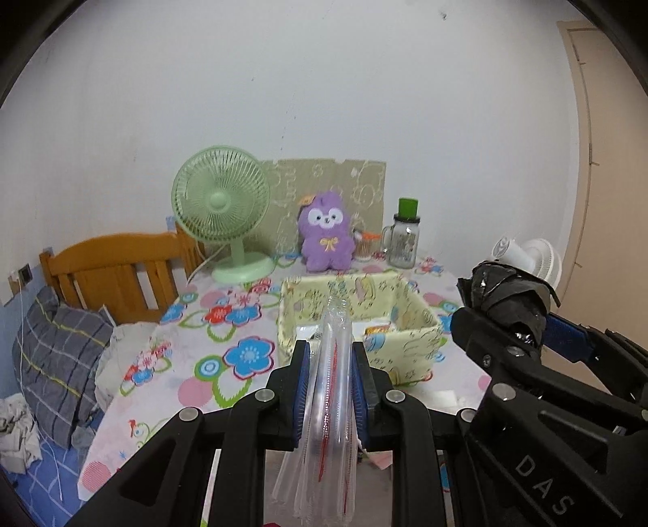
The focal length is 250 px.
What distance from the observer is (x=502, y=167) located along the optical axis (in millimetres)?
672

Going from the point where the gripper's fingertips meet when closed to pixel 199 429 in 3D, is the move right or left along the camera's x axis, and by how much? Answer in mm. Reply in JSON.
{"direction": "left", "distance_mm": 37}

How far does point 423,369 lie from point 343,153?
0.59 m

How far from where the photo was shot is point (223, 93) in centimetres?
50.6

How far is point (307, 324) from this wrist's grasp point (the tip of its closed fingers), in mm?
284

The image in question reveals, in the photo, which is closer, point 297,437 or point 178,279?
point 297,437

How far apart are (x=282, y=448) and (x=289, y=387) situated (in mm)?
23

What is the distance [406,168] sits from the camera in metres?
0.67

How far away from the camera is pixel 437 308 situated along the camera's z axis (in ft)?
1.58

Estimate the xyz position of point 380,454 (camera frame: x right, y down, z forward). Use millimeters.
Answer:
(51, 163, 193)

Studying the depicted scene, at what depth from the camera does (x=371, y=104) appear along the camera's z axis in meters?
0.57

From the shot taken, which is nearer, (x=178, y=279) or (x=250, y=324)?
(x=250, y=324)

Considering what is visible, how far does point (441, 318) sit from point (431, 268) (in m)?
0.25

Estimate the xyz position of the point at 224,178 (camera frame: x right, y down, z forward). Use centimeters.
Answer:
(-20.2, -20.6, 43.4)

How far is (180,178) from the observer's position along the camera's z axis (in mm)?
412

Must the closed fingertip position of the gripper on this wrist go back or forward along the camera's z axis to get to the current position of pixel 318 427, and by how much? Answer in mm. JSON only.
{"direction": "back", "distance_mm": 43}

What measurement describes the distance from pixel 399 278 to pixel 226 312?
0.33 m

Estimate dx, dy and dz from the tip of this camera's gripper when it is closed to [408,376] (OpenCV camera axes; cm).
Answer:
(10.7, 8.8, 17.0)

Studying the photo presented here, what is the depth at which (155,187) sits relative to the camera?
0.60m

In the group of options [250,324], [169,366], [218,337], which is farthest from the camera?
[250,324]

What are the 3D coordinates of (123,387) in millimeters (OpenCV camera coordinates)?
(-318, 163, 267)

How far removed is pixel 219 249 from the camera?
2.321 feet

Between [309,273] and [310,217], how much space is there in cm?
14.8

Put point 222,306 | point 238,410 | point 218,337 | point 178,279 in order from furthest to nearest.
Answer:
point 178,279 > point 222,306 > point 218,337 > point 238,410

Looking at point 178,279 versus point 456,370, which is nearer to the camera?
point 456,370

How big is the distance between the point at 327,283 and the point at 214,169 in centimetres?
31.8

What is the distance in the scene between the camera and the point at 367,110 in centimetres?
58.0
